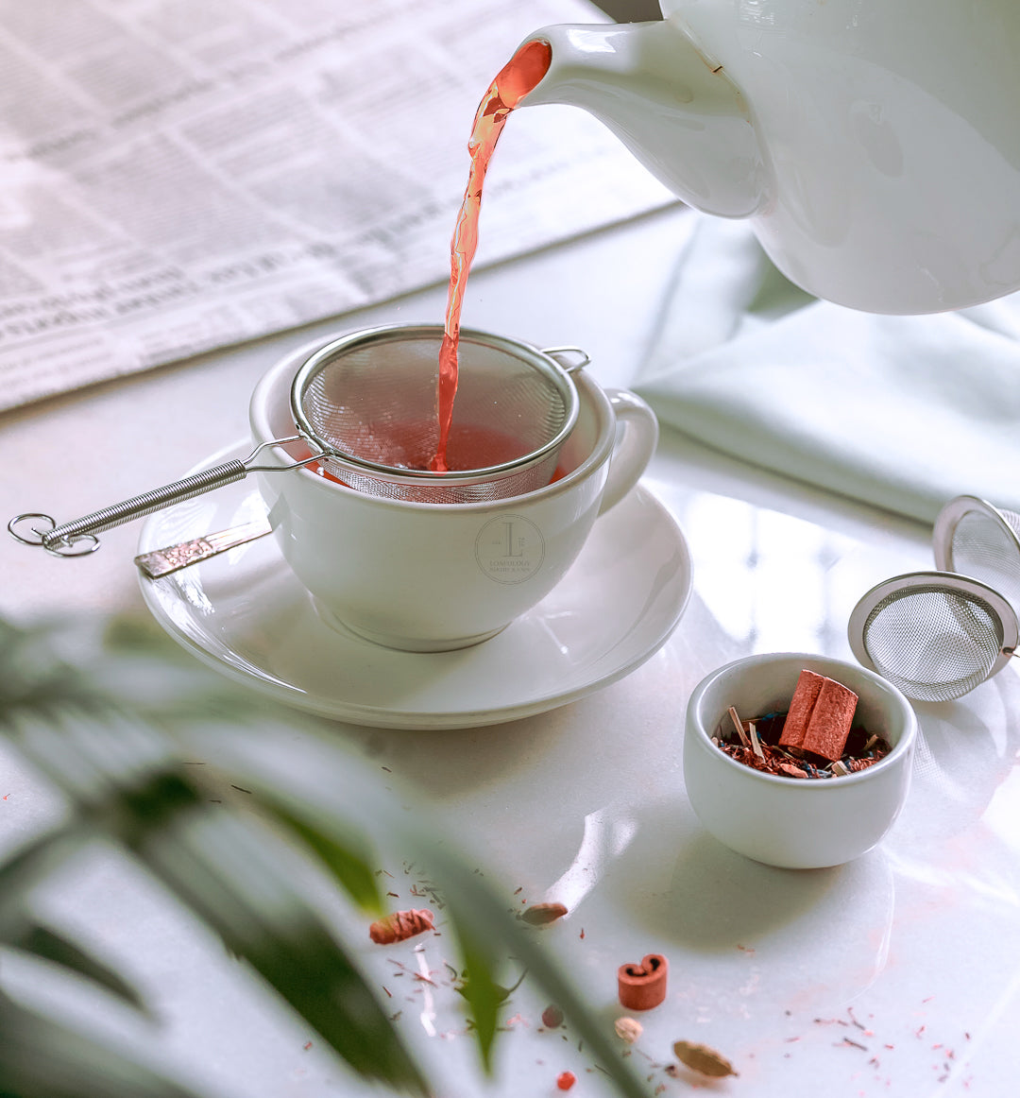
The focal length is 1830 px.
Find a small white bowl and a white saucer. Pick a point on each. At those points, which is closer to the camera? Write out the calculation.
Small white bowl: at (792, 799), depth ≈ 43.6 cm
White saucer: at (419, 685), depth ≈ 50.2 cm
Comparison: 43.6 < 50.2
Closer: small white bowl
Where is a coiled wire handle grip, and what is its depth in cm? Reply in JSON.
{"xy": [139, 506], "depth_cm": 44.2}
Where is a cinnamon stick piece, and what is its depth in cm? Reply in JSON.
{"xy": [819, 716], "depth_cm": 46.5}
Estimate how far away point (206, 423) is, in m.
0.653
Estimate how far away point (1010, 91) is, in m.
0.424
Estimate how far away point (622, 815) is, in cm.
47.7
